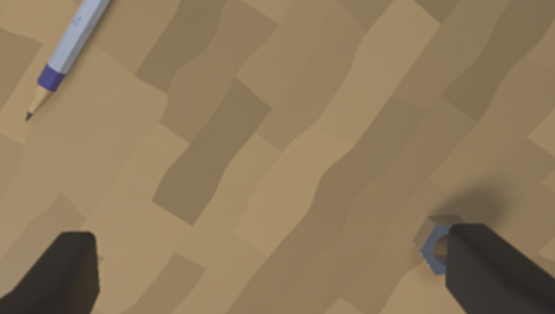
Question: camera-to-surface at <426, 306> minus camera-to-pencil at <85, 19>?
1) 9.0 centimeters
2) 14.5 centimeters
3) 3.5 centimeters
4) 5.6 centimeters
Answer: 4

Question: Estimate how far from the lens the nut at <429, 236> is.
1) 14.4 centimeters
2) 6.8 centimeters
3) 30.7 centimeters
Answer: 3

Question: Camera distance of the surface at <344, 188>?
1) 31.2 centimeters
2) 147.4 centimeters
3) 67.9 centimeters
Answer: 1

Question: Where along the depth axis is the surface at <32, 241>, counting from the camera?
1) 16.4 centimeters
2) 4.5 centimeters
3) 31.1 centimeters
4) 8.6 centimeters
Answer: 3

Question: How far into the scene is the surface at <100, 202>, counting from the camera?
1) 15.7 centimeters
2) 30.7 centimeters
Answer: 2

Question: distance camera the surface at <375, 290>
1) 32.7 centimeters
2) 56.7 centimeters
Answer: 1

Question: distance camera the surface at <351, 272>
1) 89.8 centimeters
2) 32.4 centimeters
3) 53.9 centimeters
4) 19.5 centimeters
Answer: 2

